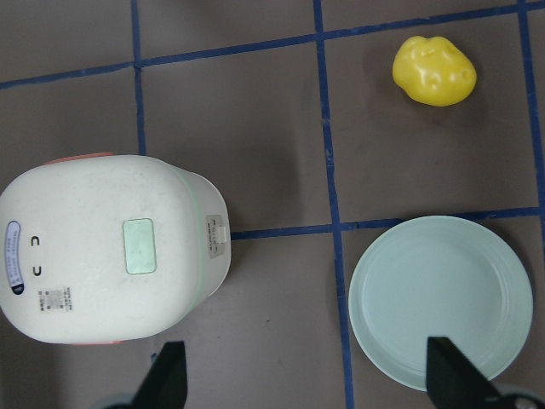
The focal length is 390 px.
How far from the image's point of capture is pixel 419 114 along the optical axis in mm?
475

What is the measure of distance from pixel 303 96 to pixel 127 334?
334 millimetres

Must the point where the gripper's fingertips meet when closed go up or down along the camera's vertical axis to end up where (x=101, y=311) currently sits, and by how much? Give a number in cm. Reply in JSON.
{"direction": "down", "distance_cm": 3.1}

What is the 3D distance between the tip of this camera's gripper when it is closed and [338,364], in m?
0.36

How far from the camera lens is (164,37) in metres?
0.52

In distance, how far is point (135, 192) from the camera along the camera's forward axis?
0.33 m

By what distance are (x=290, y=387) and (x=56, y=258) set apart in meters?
0.32

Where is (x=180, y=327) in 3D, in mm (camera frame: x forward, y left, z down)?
(512, 127, 163)

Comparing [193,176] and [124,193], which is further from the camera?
[193,176]

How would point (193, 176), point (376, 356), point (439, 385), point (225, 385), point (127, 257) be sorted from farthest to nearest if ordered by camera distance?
point (225, 385)
point (376, 356)
point (193, 176)
point (127, 257)
point (439, 385)

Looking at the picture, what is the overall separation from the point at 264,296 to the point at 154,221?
0.714ft

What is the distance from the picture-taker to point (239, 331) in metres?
0.50

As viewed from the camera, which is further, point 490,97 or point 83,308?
point 490,97

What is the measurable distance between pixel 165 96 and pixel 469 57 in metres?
0.38

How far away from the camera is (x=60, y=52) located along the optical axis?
54.5 centimetres

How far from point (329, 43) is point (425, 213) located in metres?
0.24

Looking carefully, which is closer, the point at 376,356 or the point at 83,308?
the point at 83,308

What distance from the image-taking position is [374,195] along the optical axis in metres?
0.48

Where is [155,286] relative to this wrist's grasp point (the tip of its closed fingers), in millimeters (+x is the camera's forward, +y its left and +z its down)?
(164, 111, 10)

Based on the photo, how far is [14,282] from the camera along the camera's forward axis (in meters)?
0.34

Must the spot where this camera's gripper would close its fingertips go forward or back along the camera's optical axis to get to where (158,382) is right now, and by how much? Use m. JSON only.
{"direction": "back", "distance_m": 0.043}

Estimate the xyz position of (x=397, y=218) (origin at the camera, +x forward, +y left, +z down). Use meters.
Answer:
(0.477, -0.145, 0.020)

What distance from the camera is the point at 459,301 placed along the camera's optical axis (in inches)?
18.06

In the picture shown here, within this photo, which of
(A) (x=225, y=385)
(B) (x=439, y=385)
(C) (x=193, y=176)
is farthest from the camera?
(A) (x=225, y=385)

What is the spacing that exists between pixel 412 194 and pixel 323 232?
117 millimetres

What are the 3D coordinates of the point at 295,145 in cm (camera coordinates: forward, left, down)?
(49.5, -2.3, -7.1)

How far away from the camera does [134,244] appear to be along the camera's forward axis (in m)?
0.32
